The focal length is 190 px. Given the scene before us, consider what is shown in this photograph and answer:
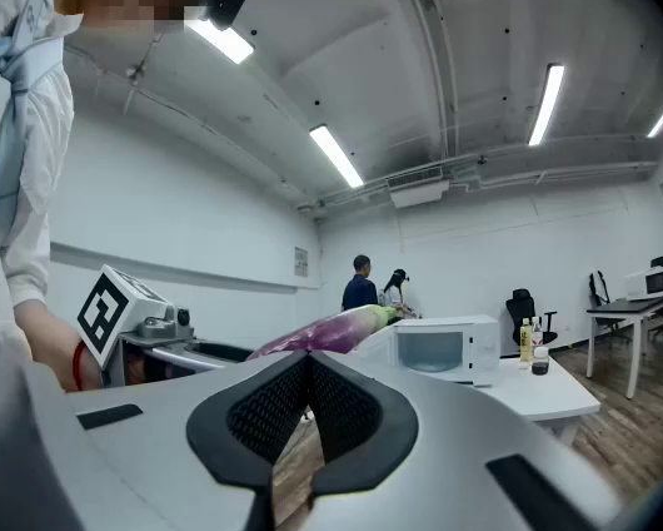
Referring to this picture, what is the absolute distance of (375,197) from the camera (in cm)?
386.5

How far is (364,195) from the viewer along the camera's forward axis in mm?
3453

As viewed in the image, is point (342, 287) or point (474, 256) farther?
point (342, 287)

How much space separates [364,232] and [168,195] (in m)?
3.464

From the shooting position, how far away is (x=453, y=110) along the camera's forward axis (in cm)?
195.1

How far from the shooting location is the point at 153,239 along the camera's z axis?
146.2cm

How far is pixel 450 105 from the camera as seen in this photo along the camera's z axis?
190.9 centimetres

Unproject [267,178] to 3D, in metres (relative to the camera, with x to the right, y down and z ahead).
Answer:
(-1.058, -1.456, 2.843)

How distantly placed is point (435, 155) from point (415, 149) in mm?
449

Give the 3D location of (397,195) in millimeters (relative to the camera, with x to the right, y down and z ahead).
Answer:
(1158, -1186, 3110)

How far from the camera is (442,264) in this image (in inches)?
127.25

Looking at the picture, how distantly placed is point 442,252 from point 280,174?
3.102 m

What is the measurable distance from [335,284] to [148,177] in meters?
3.661

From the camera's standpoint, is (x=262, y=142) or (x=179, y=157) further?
(x=262, y=142)

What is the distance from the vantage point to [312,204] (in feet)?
11.482

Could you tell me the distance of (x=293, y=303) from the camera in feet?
11.192

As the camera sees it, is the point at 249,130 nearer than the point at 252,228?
Yes

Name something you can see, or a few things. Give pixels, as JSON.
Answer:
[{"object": "eggplant", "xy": [327, 337]}]
